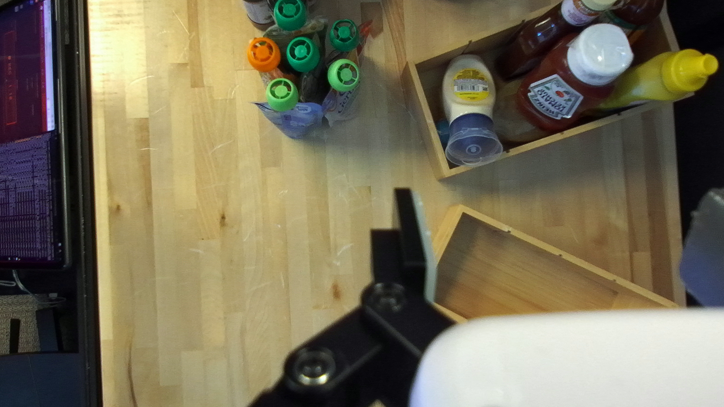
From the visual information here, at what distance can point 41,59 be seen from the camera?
619 mm

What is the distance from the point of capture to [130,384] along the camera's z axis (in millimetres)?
623

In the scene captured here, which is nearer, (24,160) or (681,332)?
(681,332)

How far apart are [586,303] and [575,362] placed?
2.064 feet

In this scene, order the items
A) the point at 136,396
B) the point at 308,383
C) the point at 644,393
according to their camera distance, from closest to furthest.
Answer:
1. the point at 644,393
2. the point at 308,383
3. the point at 136,396

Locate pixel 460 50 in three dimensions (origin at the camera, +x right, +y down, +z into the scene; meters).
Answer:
(0.117, -0.182, 0.580)

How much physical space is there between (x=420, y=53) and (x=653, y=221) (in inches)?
15.00

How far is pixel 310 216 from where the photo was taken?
0.635 meters

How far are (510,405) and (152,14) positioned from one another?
0.691m

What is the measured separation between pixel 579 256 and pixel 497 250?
0.373 ft

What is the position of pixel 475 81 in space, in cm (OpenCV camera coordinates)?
(13.4, -14.4, 58.0)

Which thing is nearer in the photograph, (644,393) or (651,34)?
(644,393)

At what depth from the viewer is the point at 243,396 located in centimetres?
62.8

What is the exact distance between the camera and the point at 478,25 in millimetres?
647

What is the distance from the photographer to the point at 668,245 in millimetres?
652

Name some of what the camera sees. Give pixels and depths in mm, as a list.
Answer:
- lit screen (17, 95): 647 mm

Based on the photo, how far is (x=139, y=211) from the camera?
2.057 ft

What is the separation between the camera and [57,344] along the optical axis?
1286 millimetres
